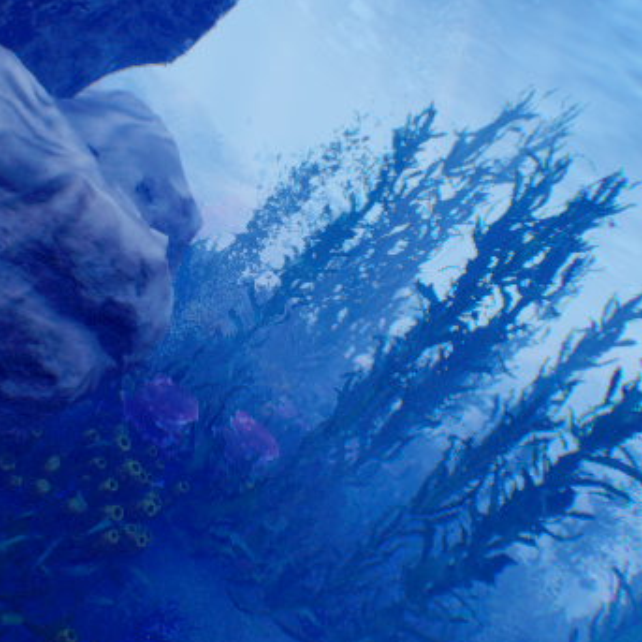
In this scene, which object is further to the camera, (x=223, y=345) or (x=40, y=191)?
(x=223, y=345)

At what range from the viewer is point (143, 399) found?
270 inches

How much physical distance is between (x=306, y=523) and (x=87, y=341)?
4563mm

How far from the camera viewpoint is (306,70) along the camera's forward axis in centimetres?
6850

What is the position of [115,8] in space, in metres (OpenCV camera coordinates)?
(-2.40, -3.65, 6.33)

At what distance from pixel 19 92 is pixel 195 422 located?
4821mm

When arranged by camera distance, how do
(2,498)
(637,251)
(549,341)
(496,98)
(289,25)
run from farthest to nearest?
(289,25) > (549,341) > (637,251) > (496,98) > (2,498)

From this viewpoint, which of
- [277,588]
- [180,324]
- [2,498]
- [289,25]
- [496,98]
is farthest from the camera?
[289,25]

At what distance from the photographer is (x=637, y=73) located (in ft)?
61.3

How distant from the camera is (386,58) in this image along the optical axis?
123 ft

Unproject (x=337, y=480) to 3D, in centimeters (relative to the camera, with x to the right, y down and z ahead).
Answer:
(15, 227, 925)

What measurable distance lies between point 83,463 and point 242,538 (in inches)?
99.8

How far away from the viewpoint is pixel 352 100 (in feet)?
204

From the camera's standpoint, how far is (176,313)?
1015cm

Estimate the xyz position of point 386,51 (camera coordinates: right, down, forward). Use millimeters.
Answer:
(3825, -16590, 36105)

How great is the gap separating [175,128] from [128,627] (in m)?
26.9

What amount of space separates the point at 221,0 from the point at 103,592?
677 centimetres

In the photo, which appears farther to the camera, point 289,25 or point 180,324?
point 289,25

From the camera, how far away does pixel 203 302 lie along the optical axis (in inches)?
465

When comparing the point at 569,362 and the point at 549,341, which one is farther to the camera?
the point at 549,341

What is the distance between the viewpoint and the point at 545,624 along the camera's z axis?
13.4m

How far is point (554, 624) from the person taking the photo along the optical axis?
1462 cm

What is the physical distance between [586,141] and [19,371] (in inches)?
1043
